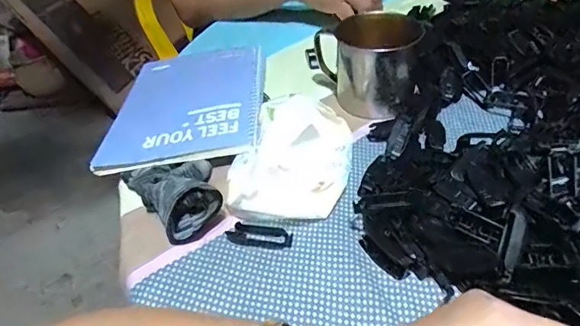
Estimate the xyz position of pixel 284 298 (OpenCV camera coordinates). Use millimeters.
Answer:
(-4, 104, 346)

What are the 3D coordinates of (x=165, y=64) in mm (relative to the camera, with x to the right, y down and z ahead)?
(-177, -141, 647)

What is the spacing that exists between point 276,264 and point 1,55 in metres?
2.667

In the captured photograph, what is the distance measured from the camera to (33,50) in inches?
99.29

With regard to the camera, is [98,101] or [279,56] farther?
[98,101]

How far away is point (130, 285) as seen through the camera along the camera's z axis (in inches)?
14.55

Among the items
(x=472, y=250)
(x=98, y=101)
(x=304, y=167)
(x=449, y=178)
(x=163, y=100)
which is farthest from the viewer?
(x=98, y=101)

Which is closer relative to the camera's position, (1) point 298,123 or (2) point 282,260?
(2) point 282,260

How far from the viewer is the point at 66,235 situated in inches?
65.74

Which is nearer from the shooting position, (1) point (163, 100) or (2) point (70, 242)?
(1) point (163, 100)

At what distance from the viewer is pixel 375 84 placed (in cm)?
50.5

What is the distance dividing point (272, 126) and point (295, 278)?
162 millimetres

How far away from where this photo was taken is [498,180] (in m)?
0.347

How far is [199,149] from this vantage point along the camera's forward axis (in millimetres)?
467

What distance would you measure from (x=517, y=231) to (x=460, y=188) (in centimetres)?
5.9

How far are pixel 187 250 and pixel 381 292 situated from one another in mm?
166

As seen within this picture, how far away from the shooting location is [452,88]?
0.516 metres

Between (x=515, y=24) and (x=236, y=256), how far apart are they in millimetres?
476

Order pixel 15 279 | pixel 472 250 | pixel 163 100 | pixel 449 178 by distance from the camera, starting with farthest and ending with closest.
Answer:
1. pixel 15 279
2. pixel 163 100
3. pixel 449 178
4. pixel 472 250

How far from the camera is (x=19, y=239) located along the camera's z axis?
5.480 feet

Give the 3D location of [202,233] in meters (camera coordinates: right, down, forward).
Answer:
(-0.077, 0.062, 0.398)

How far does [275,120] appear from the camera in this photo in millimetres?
460

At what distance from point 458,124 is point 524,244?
217 mm
